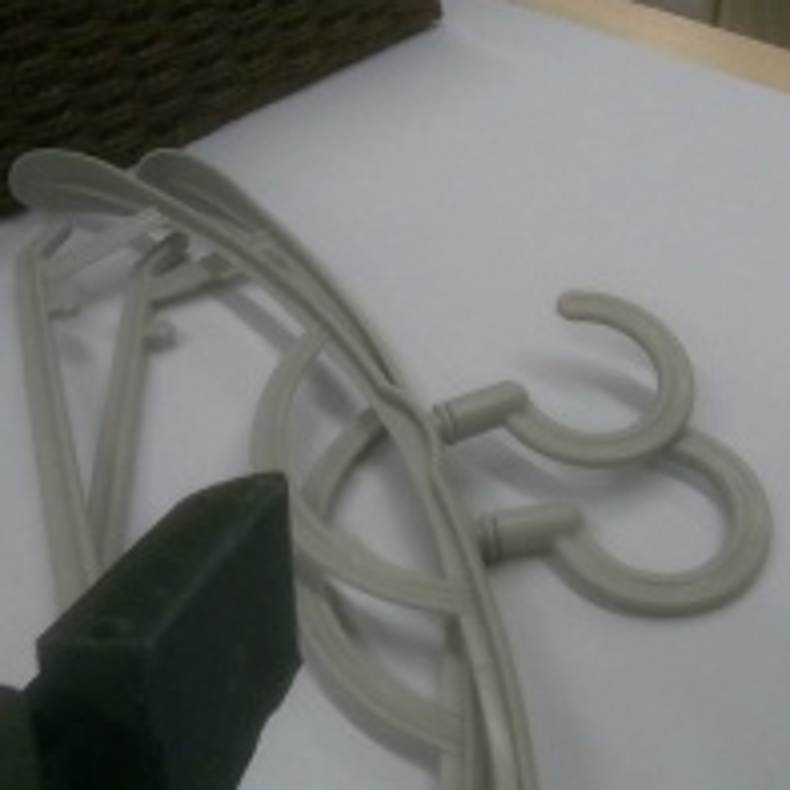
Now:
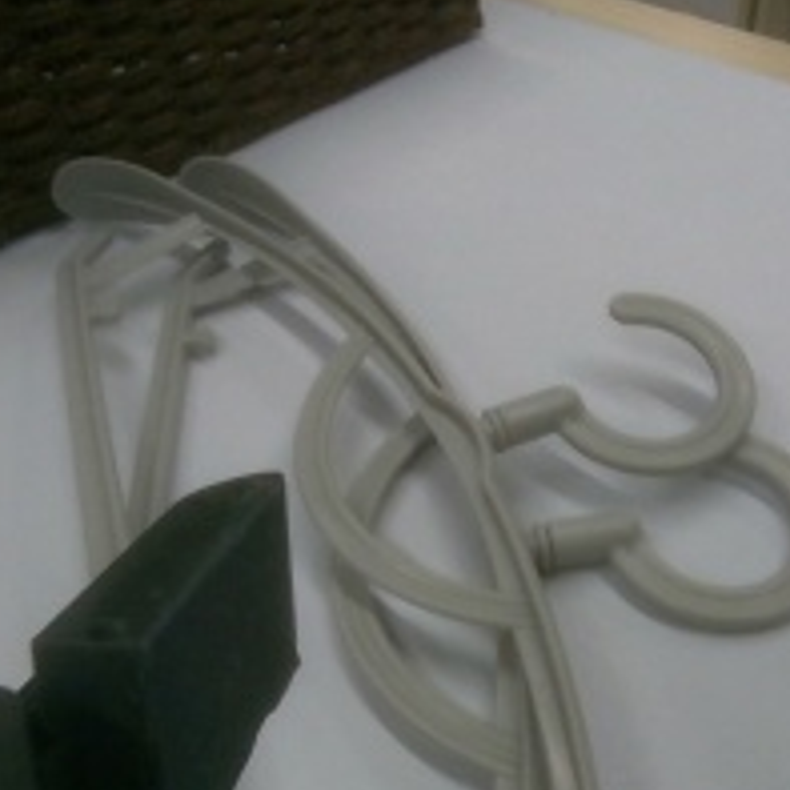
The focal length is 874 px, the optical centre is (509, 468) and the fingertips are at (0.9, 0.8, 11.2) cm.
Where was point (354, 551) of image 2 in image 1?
[308, 541]
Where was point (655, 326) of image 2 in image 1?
[600, 323]
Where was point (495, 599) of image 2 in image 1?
[442, 587]
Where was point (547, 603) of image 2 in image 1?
[490, 590]
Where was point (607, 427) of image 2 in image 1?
[552, 420]
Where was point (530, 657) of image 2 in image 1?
[474, 641]
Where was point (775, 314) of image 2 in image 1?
[718, 310]
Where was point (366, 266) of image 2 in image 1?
[322, 260]
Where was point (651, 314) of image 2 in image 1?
[597, 311]
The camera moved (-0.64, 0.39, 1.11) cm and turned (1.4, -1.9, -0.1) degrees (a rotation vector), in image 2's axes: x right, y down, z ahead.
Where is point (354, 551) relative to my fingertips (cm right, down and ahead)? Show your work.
Match in image 1: (308, 541)
Lens distortion: small, but the point shifts too little to triangulate reliably
Depth ~ 22.8 cm
Right of the camera = (x - centre x) * depth / focal length = (354 - 509) * 22.8 / 874 = -4.0 cm
Down from the camera = (y - centre y) * depth / focal length = (551 - 468) * 22.8 / 874 = 2.2 cm
From the fingertips = (right, down, depth) - fingertips = (-4.0, 2.2, 22.8) - (0.9, 0.8, 11.2) = (-4.9, 1.4, 11.6) cm
Between the fingers? no
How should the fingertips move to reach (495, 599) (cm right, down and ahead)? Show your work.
Match in image 1: (442, 587)
Lens distortion: small
With the camera's turn undone = (442, 587) rotated by (-1.4, 1.9, 0.1) degrees = (471, 608)
Shift in x = 471 - 495 = -24 px
Pixels from centre = 471 - 509 = -38 px
Depth = (focal length * move right - pixels from centre * move ahead) / shift = (874 * (-0.64) - (-38) * 1.11) / (-24) = (-559.36 - (-42.18)) / (-24) = -517.18 / (-24) = 21.5 cm
Right of the camera = (x - centre x) * depth / focal length = (495 - 509) * 21.5 / 874 = -0.3 cm
Down from the camera = (y - centre y) * depth / focal length = (599 - 468) * 21.5 / 874 = 3.2 cm
From the fingertips = (right, down, depth) - fingertips = (-0.3, 3.2, 21.5) - (0.9, 0.8, 11.2) = (-1.2, 2.4, 10.3) cm
Between the fingers? no
